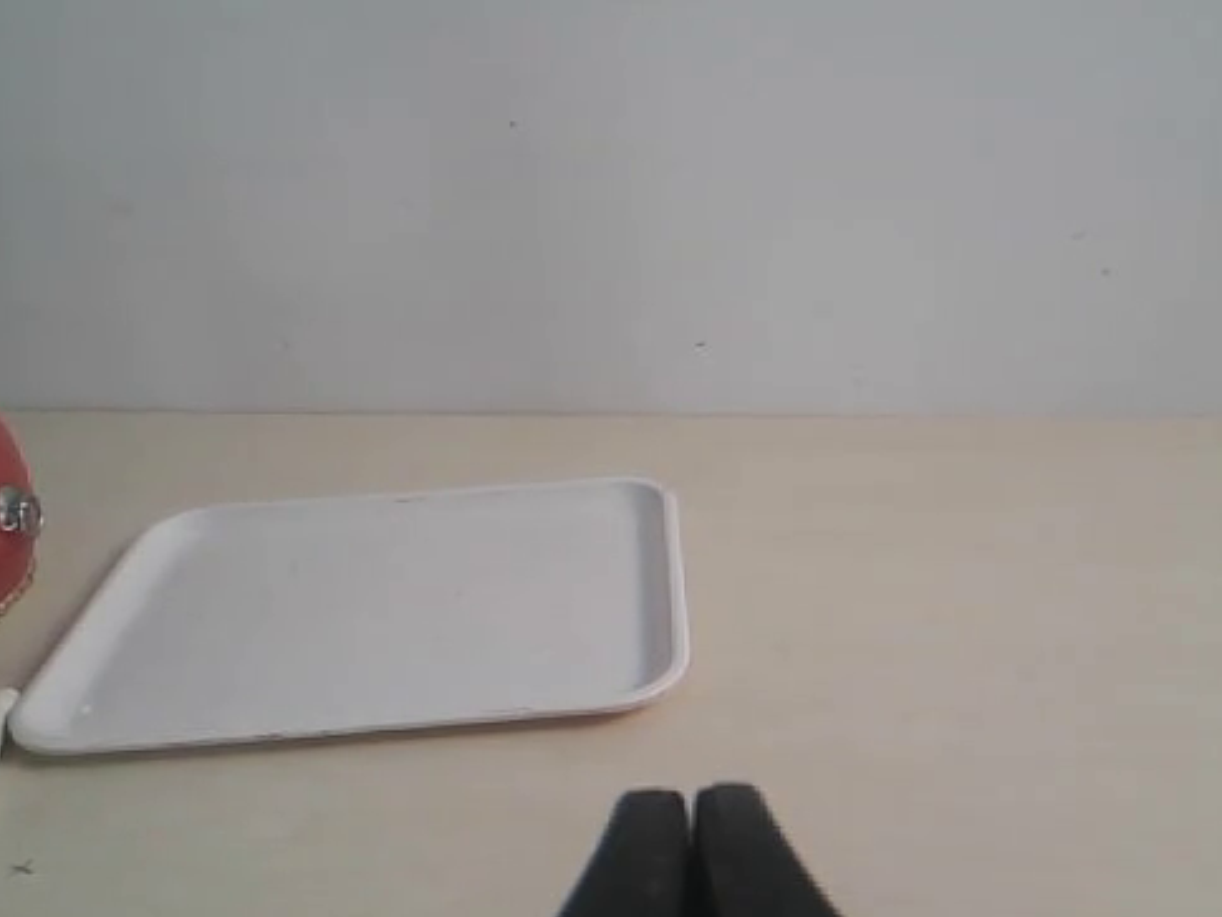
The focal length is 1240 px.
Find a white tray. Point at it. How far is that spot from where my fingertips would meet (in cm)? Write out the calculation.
Where the fingertips would meet: pixel (682, 883), depth ≈ 12.0 cm
White tray: pixel (299, 620), depth ≈ 54.9 cm
Ahead = object depth - fingertip depth = 54.9 - 12.0 = 42.9 cm
Right of the fingertips ≈ -16.3 cm
Down from the fingertips ≈ 0.4 cm
Total distance = √(ahead² + right² + down²) = √(42.9² + (-16.3)² + 0.4²) = 45.9 cm
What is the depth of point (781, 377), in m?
0.706
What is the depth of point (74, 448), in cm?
74.7
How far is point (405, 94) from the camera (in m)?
0.659
